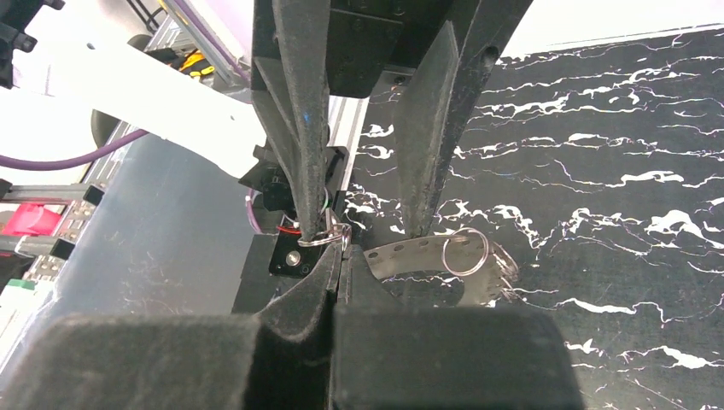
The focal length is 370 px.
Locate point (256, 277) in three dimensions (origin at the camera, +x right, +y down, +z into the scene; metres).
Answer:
(-0.138, 0.089, 0.483)

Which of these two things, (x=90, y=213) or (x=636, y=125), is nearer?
(x=636, y=125)

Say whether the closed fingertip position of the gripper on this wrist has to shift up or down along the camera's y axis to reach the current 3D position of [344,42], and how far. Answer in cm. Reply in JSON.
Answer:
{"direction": "up", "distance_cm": 8.9}

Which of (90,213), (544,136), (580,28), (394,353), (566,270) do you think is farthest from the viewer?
(90,213)

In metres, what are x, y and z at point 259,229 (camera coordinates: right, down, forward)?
(-0.144, 0.029, 0.521)

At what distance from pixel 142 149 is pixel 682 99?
0.846m

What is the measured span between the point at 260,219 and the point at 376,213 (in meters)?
0.174

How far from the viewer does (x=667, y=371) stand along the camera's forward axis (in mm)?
302

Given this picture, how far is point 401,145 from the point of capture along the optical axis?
7.04 inches

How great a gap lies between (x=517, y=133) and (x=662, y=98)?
15.7 cm

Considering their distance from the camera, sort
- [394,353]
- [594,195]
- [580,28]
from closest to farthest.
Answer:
[394,353], [594,195], [580,28]

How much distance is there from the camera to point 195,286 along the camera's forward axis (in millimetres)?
511

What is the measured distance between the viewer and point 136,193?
2.155 feet

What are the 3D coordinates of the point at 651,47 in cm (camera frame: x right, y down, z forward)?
(35.4, -19.8, 44.8)

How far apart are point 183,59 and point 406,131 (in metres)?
0.788

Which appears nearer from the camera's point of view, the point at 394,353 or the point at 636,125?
the point at 394,353

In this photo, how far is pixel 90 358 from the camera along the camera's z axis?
1.21 inches

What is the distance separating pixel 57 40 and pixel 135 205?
0.415m

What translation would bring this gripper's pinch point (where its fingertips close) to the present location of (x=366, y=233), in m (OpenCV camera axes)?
(0.013, 0.013, 0.311)

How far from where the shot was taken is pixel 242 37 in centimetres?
67.8

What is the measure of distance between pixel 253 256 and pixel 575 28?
53.7 cm

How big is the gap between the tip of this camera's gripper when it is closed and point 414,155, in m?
0.054

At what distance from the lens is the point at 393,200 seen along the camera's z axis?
47.0 cm

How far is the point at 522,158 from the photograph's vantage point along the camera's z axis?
17.16 inches

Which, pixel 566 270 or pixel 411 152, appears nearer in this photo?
pixel 411 152

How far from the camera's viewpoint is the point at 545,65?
1.606ft

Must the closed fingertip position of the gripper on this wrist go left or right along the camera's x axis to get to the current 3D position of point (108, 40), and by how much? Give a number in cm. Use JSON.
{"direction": "left", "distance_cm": 20.6}
